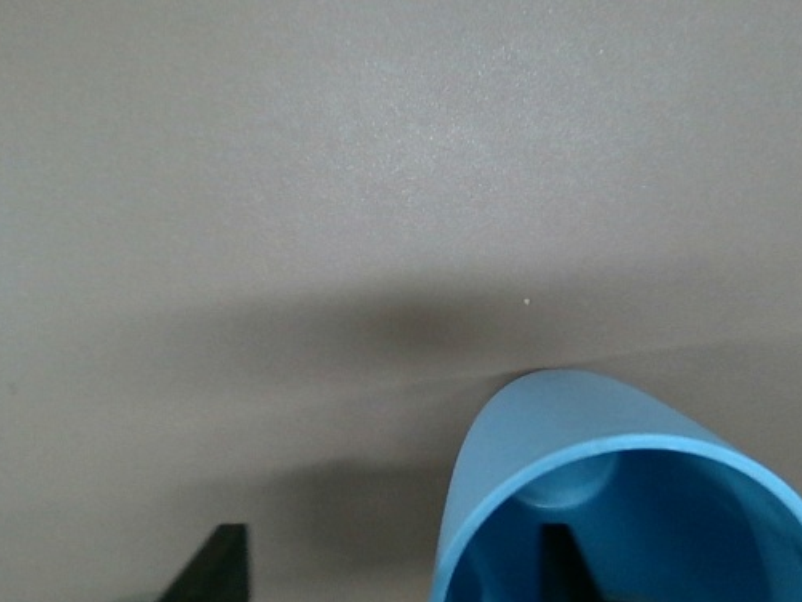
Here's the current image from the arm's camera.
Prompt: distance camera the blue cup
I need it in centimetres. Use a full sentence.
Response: The distance from the camera to the blue cup is 17.3 cm.

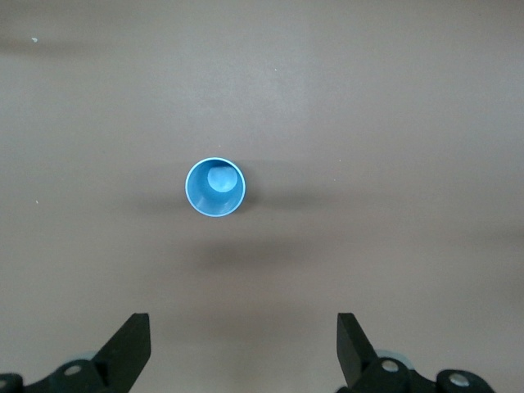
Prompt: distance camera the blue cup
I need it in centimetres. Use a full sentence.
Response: The distance from the camera to the blue cup is 51.7 cm.

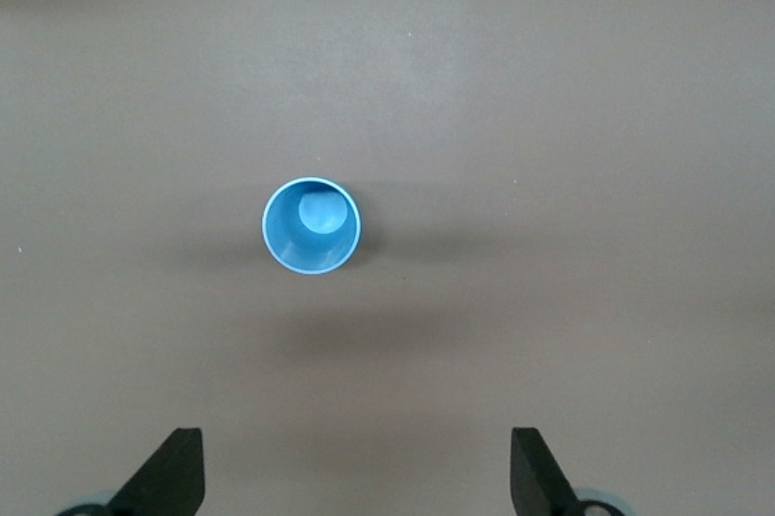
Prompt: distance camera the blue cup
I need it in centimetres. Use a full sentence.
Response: The distance from the camera to the blue cup is 52.0 cm.

